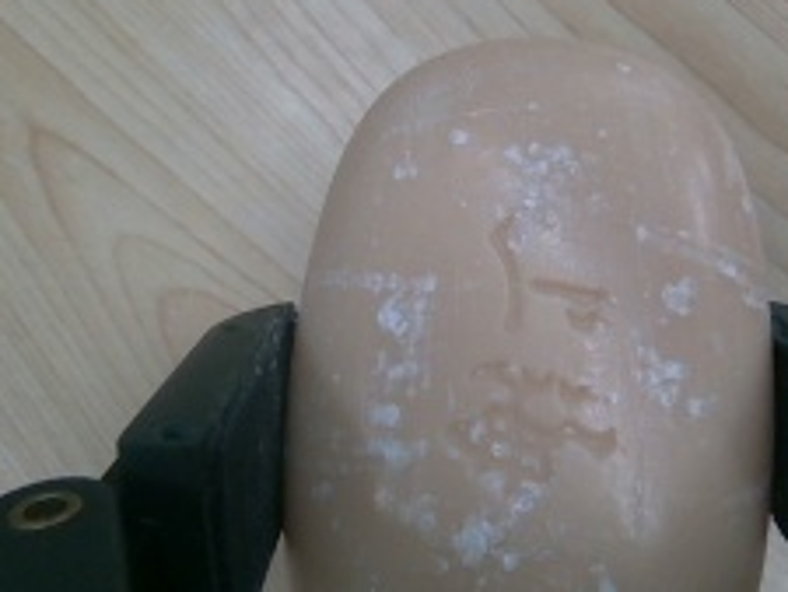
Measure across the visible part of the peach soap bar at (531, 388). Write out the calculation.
Actual size ≈ 4.8 cm
Edges: (292, 388), (768, 388)
Size in the image = 768 − 292 = 476 px
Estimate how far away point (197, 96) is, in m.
0.16
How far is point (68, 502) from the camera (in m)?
0.07
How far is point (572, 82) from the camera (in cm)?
8.0
